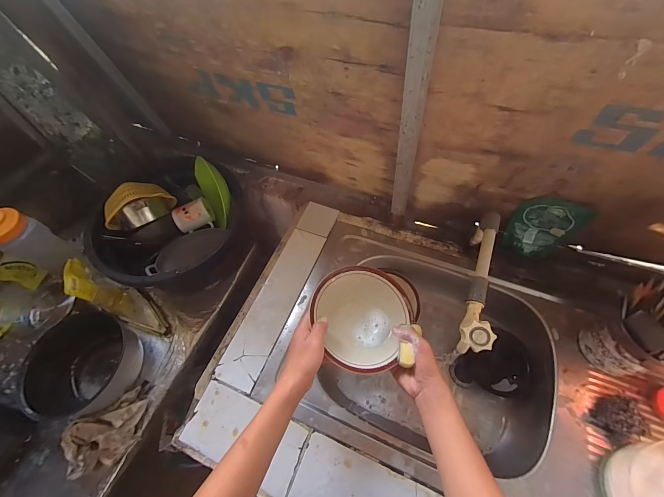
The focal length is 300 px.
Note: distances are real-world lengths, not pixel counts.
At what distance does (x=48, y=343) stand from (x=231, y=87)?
0.764 meters

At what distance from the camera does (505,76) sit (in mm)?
410

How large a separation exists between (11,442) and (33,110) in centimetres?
92.5

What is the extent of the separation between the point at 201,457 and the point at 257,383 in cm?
15.6

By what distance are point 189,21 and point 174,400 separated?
1131 millimetres

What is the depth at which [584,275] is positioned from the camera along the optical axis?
0.645m

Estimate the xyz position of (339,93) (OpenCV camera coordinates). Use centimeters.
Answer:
(1.4, -28.5, 54.4)

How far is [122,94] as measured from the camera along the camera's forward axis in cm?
82.2

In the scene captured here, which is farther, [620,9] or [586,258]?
[586,258]

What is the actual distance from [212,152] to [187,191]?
0.151 meters

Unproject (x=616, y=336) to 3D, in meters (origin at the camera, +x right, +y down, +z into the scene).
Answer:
(0.497, 0.155, 0.517)

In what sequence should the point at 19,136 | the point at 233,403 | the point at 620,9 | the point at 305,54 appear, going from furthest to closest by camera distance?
the point at 19,136
the point at 233,403
the point at 305,54
the point at 620,9

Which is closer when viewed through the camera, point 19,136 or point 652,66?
point 652,66

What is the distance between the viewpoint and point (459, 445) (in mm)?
384

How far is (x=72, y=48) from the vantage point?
704 millimetres

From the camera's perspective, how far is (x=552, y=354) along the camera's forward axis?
0.613m

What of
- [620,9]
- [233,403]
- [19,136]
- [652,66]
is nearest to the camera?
[620,9]

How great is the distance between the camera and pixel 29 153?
1007 mm

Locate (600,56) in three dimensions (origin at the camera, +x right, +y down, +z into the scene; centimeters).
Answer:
(31.9, -22.8, 35.1)

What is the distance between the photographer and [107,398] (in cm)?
69.6

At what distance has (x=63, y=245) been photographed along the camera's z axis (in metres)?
0.834

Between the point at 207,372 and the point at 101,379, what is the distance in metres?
0.416

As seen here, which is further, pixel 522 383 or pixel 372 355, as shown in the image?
pixel 522 383
